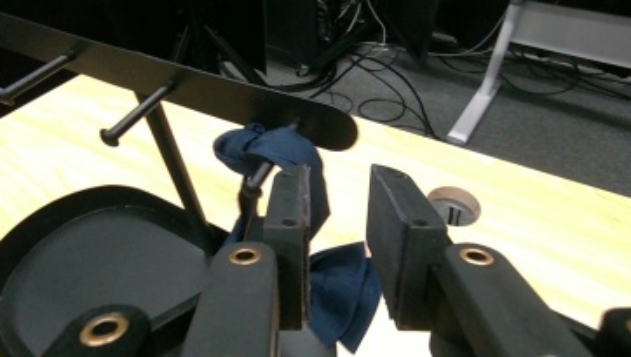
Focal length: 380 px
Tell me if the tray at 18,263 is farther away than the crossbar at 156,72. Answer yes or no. Yes
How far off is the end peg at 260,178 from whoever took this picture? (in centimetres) About 13.4cm
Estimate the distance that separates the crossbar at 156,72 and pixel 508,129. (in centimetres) About 146.2cm
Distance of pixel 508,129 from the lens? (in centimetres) About 140.4cm
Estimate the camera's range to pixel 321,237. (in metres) About 0.333m
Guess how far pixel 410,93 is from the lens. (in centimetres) About 159.4cm
